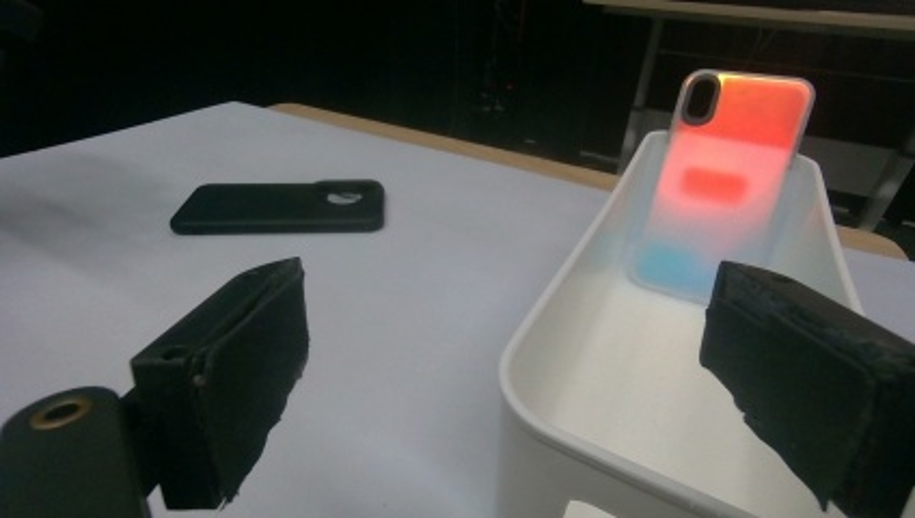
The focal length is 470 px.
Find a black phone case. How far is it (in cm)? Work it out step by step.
Position in the image: (279, 206)
Opposite edges: (177, 209), (382, 205)
Size in the image = √((382 − 177)² + (209 − 205)²) = 205 px
Actual size ≈ 16.3 cm
Depth = focal length × actual size / size in the image = 470 × 16.3 / 205 = 37.4 cm
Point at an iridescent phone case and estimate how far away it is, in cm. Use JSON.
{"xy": [726, 182], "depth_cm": 30.0}
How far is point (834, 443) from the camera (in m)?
0.066
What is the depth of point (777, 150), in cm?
28.9
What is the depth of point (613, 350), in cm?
26.8
